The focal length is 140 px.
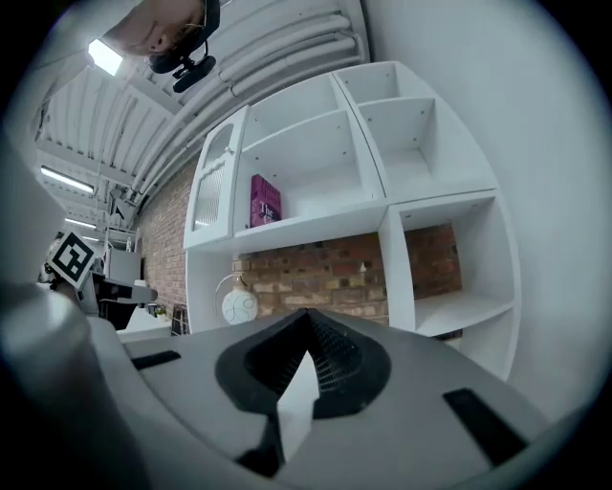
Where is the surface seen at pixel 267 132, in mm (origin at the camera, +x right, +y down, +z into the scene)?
(-223, -563, 636)

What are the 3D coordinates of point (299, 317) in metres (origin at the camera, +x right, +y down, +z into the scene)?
(-0.007, 0.054, 0.094)

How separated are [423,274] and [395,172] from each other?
0.404 metres

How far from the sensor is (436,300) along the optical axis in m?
0.330

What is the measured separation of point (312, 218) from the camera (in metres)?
0.312

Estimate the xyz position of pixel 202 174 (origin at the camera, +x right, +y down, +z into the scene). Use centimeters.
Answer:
(-46.7, -28.6, 51.1)

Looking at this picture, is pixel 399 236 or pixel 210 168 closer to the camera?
pixel 399 236

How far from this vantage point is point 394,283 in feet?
1.026

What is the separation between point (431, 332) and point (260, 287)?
0.694 m

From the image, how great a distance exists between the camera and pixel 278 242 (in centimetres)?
51.0

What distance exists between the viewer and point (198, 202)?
0.493m

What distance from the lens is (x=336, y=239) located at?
0.608m

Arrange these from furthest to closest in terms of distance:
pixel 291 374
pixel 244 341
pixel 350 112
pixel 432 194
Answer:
pixel 350 112 > pixel 432 194 > pixel 291 374 > pixel 244 341

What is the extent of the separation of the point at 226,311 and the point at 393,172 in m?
0.800

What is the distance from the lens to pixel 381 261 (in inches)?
21.01

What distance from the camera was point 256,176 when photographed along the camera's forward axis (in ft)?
1.632

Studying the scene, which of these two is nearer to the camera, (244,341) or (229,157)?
(244,341)

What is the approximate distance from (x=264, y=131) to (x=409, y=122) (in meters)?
0.644

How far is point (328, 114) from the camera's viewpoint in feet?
1.137

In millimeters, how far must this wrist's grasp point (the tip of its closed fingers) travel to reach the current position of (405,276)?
223

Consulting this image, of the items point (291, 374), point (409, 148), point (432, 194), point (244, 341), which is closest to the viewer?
point (244, 341)

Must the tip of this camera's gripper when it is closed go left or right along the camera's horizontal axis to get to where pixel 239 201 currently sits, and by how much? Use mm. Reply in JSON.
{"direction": "left", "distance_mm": 220}

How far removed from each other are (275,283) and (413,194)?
637 mm

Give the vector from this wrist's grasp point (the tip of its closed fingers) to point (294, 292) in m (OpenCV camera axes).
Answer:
(-0.065, 0.183, 0.526)

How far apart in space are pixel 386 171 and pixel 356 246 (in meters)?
0.322

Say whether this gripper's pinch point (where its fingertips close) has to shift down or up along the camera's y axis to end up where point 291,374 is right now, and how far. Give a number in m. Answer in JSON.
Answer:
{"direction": "down", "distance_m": 0.044}

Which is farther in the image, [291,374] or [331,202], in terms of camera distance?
[331,202]
